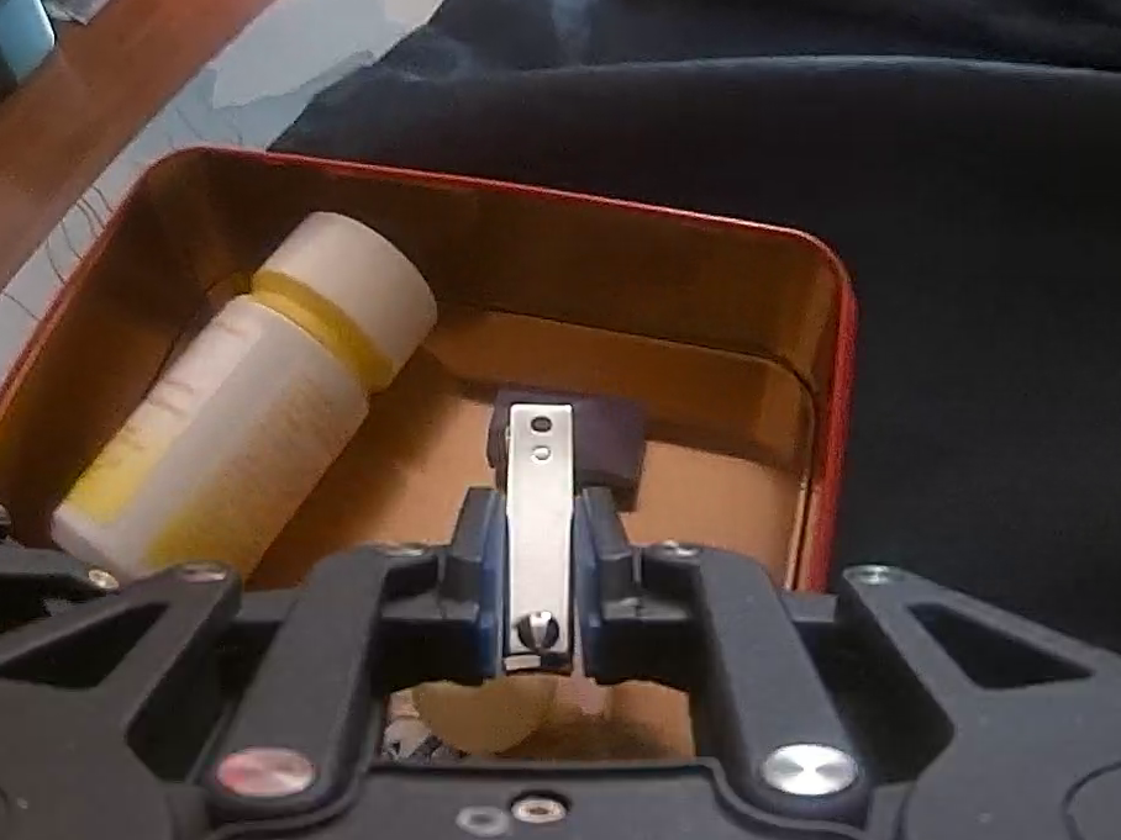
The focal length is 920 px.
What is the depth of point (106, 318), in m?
0.227
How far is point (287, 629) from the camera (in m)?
0.077
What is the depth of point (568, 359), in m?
0.253
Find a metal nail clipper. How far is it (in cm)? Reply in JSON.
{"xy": [537, 500], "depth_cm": 13.2}
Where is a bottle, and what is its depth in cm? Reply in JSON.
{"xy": [263, 427], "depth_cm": 20.1}
